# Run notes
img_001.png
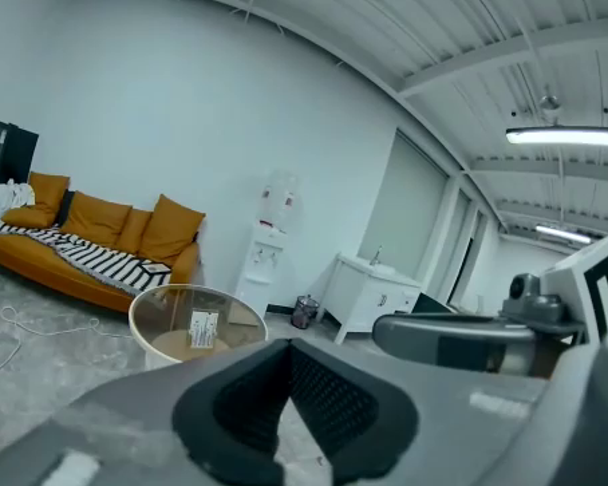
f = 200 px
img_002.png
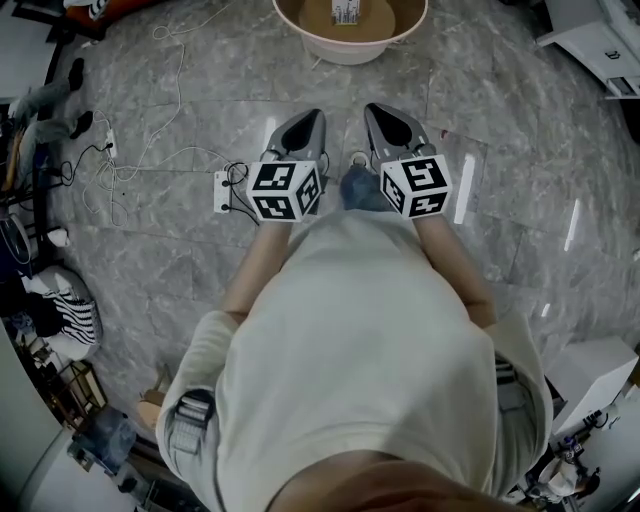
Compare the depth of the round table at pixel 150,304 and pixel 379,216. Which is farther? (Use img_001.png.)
Probably pixel 379,216.
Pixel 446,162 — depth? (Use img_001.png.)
Pixel 446,162 sits about 2.51 metres away.
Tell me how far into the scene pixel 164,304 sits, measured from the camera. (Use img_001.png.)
That's 0.88 metres.
